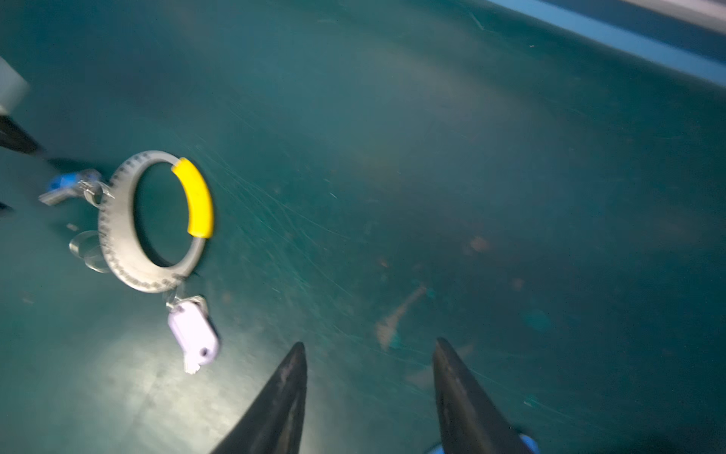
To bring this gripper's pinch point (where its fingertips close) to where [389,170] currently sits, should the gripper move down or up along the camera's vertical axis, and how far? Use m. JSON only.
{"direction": "up", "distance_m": 0.090}

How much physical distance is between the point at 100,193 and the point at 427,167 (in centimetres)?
32.2

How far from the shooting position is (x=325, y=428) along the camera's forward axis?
186 mm

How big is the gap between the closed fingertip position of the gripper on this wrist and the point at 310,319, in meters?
0.125

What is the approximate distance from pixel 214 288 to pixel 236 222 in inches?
2.20

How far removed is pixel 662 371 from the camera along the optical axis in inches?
7.49

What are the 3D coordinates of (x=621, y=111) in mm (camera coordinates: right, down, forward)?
(266, -96, 261)

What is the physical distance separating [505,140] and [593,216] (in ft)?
0.327

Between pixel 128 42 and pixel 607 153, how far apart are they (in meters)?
0.548

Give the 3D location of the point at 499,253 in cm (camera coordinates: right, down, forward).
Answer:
(11.8, 3.3, 22.1)

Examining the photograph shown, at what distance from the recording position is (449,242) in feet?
0.737

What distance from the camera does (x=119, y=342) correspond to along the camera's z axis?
207 mm

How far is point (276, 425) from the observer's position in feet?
0.239

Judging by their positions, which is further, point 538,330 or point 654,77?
point 654,77

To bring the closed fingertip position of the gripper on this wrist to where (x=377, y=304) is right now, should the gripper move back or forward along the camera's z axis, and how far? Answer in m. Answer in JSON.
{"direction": "forward", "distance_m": 0.115}

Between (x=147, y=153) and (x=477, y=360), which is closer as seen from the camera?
(x=477, y=360)

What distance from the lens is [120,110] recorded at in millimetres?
280

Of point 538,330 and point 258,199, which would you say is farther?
point 258,199

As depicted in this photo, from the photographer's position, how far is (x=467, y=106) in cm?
26.8

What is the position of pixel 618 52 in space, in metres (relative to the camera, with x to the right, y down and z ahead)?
(0.286, -0.167, 0.283)

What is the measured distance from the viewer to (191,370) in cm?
19.9

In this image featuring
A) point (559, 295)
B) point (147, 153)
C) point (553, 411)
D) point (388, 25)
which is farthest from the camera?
point (388, 25)

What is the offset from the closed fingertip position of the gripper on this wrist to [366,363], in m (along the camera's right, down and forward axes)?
(0.002, 0.058, 0.103)

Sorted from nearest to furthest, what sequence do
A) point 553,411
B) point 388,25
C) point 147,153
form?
point 553,411 < point 147,153 < point 388,25

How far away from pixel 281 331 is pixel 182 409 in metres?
0.086

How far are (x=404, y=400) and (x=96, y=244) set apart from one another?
296 millimetres

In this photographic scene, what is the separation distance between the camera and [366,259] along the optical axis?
0.729 ft
